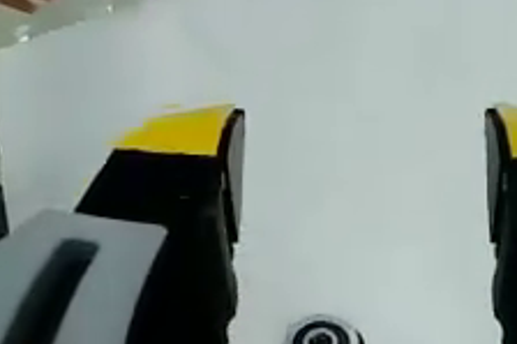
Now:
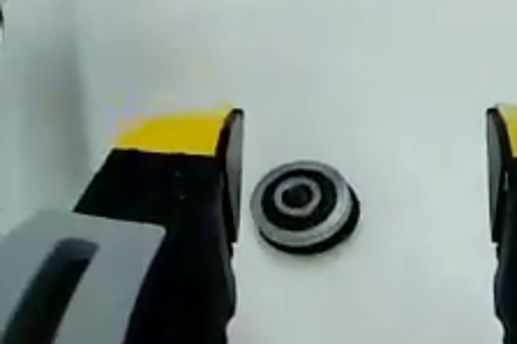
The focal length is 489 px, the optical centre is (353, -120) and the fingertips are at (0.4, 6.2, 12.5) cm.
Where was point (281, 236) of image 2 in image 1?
out of view
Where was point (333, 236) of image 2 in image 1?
out of view
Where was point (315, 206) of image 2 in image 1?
out of view
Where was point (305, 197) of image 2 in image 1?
[326, 342]
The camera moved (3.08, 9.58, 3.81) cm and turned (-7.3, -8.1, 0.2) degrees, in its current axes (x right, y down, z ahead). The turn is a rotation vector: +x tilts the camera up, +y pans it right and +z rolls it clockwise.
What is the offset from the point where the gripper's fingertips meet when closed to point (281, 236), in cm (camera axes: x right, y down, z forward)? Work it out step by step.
Match in image 1: out of view, so can't triangulate
Depth by eye ≈ 15.0 cm
Right of the camera ≈ -2.8 cm
Down from the camera ≈ 13.6 cm
Offset = (right, down, depth) - fingertips = (-2.8, 13.6, 15.0) - (0.4, 6.2, 12.5) = (-3.2, 7.4, 2.5) cm
Between the fingers? no
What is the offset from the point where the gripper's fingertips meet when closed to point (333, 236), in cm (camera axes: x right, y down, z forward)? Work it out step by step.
Match in image 1: out of view, so can't triangulate
Depth by eye ≈ 15.5 cm
Right of the camera ≈ -0.8 cm
Down from the camera ≈ 14.0 cm
Offset = (right, down, depth) - fingertips = (-0.8, 14.0, 15.5) - (0.4, 6.2, 12.5) = (-1.2, 7.8, 3.0) cm
Between the fingers? no
